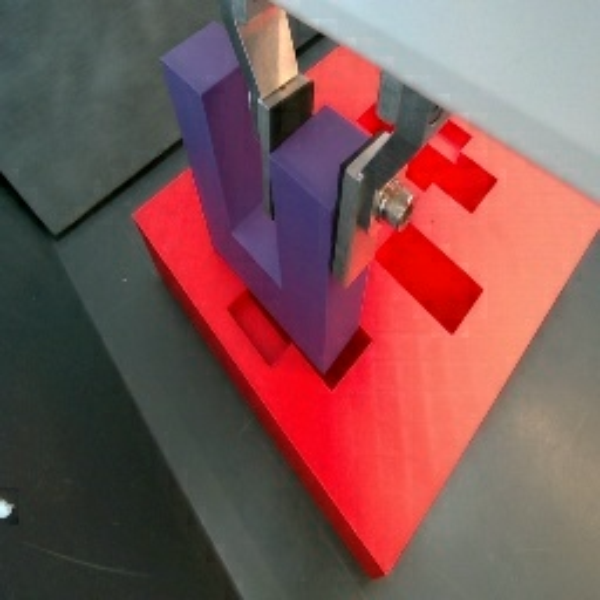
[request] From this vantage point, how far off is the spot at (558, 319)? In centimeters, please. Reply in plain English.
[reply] The range from the camera to the spot at (558, 319) is 27.0 cm.
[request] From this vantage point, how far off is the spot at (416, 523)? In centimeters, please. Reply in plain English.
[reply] The range from the camera to the spot at (416, 523) is 17.1 cm.
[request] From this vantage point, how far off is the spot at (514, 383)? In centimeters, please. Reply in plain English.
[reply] The range from the camera to the spot at (514, 383) is 25.2 cm.
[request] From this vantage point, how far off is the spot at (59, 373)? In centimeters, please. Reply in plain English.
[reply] The range from the camera to the spot at (59, 373) is 20.6 cm.
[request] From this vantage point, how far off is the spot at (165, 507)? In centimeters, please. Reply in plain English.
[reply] The range from the camera to the spot at (165, 507) is 20.8 cm.
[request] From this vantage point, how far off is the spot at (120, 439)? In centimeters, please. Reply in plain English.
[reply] The range from the camera to the spot at (120, 439) is 21.5 cm.
